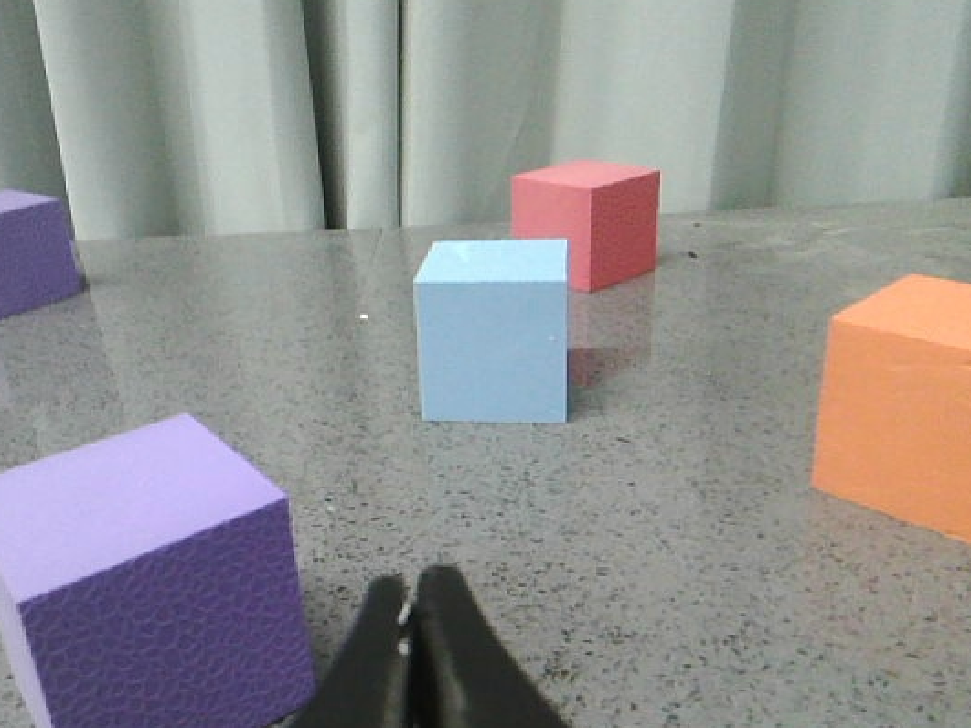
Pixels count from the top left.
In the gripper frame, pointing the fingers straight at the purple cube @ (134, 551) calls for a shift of 62 mm left and 28 mm down.
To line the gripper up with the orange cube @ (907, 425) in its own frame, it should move 149 mm right and 36 mm down.
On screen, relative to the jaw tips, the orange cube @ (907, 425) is higher.
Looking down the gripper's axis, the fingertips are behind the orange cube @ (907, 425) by 160 mm.
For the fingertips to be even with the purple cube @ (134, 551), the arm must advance 69 mm.
